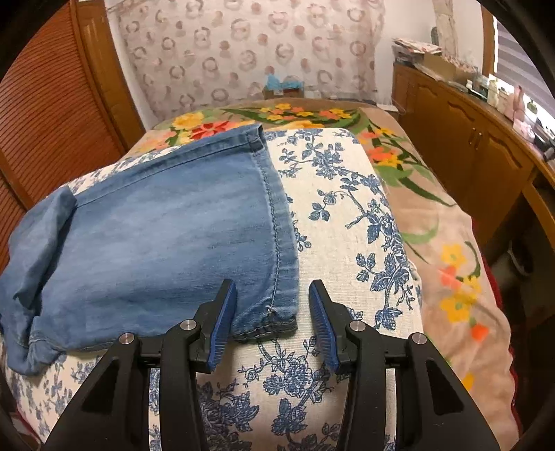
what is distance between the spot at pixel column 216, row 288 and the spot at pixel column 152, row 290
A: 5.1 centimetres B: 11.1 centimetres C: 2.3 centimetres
A
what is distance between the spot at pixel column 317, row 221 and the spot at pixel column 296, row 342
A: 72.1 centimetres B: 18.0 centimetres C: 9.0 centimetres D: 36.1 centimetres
C
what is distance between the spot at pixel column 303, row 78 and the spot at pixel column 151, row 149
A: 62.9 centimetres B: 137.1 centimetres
B
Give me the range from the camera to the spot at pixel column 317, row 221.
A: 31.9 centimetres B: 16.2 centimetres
B
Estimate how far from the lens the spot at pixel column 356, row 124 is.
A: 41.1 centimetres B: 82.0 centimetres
B
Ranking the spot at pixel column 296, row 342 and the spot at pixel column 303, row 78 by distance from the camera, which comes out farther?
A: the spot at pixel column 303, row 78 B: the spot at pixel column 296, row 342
A
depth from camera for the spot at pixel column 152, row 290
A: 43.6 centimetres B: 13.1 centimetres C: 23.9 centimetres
B
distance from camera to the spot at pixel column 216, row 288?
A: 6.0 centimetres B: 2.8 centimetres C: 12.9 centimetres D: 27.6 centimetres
C
